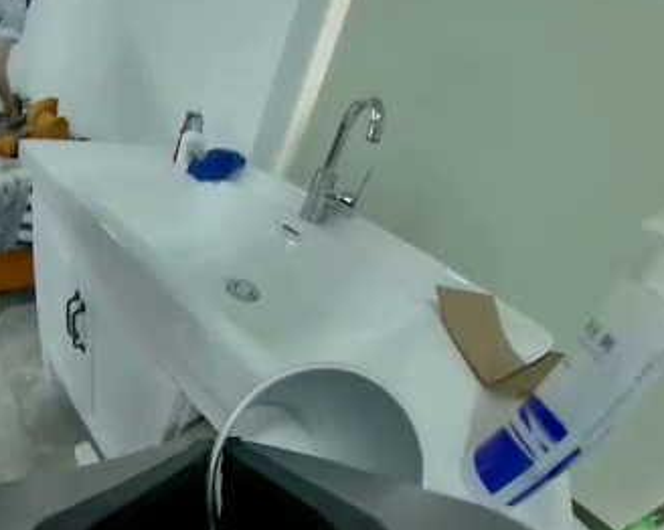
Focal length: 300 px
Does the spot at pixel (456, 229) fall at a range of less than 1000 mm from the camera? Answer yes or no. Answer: Yes.
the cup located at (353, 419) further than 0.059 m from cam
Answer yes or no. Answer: Yes.
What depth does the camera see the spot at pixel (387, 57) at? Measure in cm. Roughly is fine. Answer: 74 cm.
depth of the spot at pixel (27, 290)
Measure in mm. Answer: 891 mm.
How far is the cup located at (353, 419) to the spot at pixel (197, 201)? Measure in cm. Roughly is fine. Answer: 57 cm.
